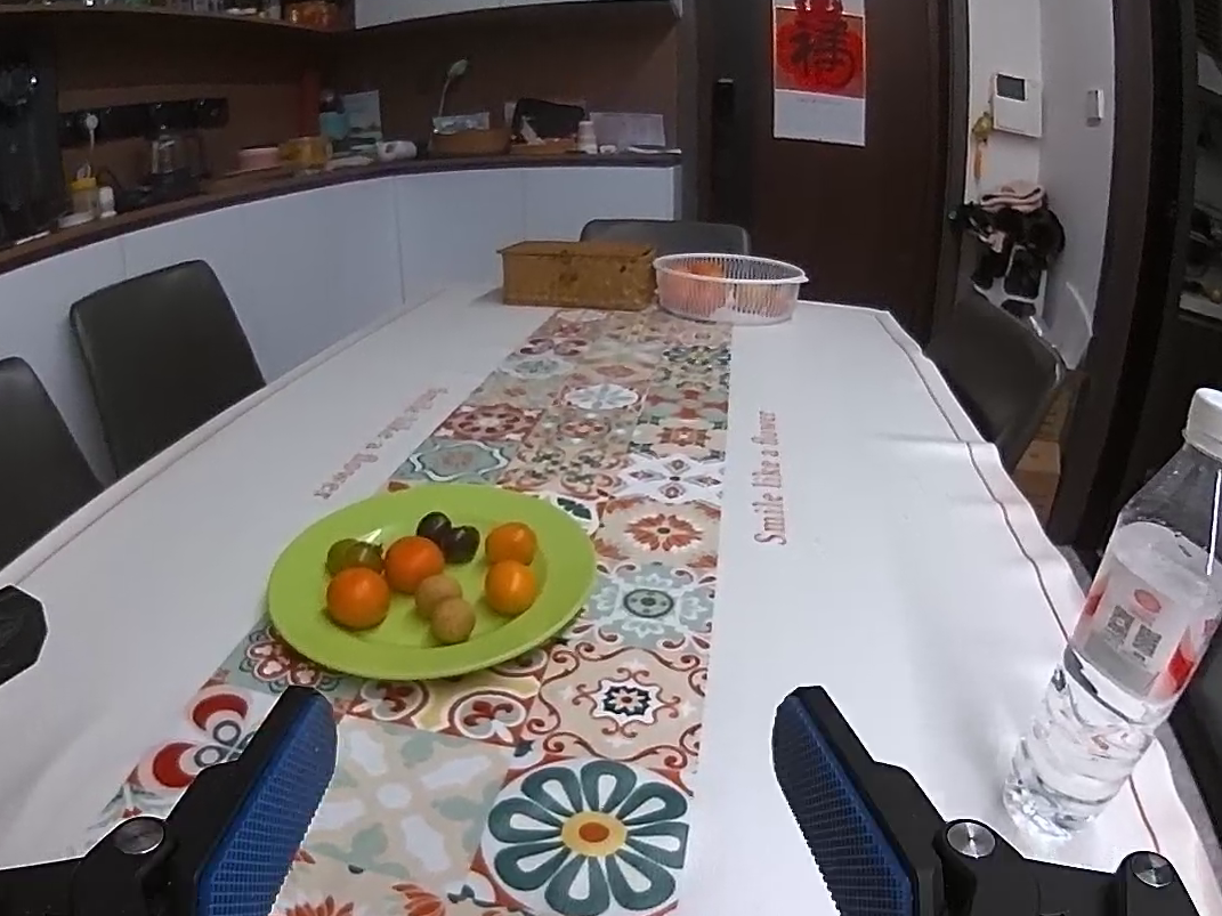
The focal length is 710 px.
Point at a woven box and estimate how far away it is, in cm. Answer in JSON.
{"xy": [576, 274], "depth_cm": 115.2}
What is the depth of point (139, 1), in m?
1.141
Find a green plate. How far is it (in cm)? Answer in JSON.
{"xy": [534, 616], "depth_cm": 41.9}
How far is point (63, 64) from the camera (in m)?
1.146
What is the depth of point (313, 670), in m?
0.399
